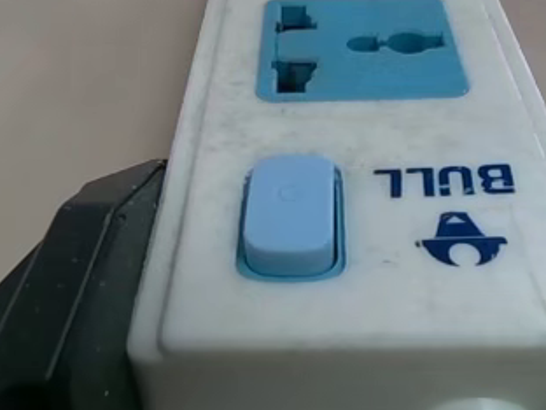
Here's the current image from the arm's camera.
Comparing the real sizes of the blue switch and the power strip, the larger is the power strip.
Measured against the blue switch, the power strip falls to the right in the image.
